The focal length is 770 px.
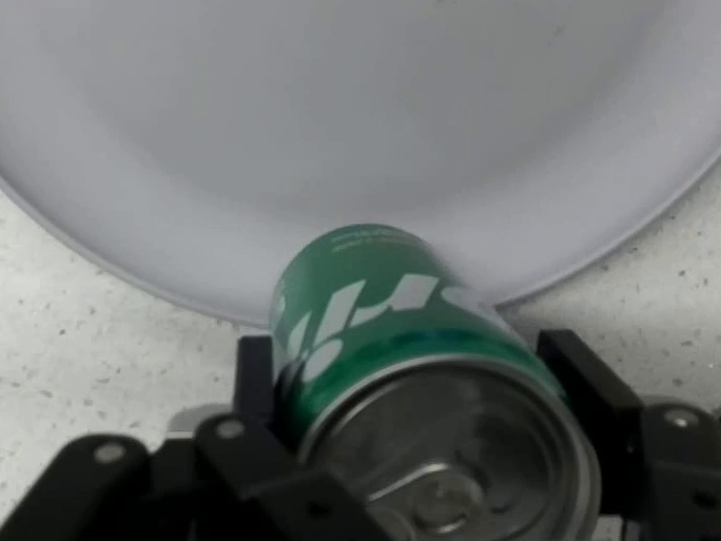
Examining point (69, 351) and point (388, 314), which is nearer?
point (388, 314)

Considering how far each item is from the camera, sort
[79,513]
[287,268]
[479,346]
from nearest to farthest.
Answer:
1. [79,513]
2. [479,346]
3. [287,268]

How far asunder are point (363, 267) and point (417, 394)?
51 mm

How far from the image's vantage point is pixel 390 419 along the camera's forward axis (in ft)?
0.461

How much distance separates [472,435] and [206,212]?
0.401 feet

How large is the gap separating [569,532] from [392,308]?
0.174 feet

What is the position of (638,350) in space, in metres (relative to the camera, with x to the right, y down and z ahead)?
(0.090, 0.027, 0.267)

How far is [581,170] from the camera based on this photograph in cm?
24.1

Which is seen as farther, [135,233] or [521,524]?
[135,233]

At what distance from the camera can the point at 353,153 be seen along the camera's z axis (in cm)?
23.7

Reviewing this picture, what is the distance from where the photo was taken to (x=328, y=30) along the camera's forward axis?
227 mm

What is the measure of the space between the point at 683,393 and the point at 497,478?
152mm

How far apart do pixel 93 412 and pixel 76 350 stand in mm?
23

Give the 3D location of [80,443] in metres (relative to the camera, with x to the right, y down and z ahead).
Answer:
(-0.042, 0.026, 0.112)

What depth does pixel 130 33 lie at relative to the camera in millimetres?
220

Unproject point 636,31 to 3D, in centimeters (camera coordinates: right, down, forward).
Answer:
(7.8, -6.8, 23.6)

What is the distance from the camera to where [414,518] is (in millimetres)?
144

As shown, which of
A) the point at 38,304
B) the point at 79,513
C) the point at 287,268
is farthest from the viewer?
the point at 38,304

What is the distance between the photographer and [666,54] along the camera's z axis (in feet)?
0.779

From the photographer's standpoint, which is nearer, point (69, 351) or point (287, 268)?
point (287, 268)

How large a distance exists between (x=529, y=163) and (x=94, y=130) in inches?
5.14

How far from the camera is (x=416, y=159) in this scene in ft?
0.784

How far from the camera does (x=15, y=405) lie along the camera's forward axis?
252mm
